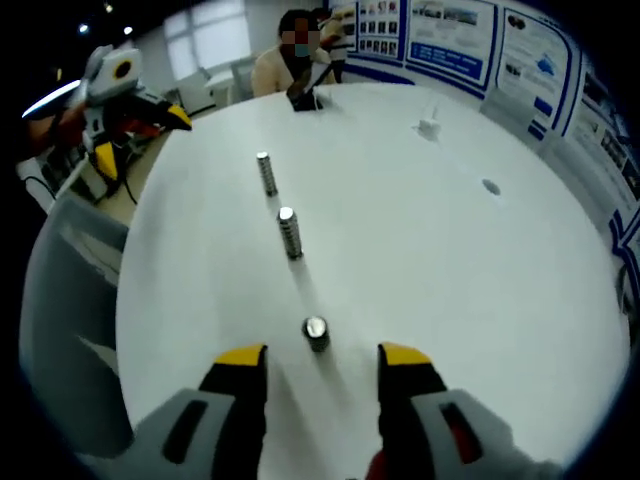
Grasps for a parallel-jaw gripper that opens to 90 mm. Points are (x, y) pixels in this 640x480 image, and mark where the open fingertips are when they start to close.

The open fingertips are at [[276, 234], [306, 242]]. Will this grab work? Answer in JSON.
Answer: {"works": true}

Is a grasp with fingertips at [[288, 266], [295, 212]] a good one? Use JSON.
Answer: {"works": true}

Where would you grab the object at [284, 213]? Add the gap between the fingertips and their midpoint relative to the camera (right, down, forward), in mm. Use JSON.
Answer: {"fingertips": [[270, 243], [312, 232]], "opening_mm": 38, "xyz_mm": [-28, -9, 181]}

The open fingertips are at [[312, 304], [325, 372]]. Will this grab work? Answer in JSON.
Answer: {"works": true}

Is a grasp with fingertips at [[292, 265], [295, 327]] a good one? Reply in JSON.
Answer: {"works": false, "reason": "finger_hits_object"}

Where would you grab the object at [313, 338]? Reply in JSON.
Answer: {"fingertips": [[292, 348], [343, 329]]}

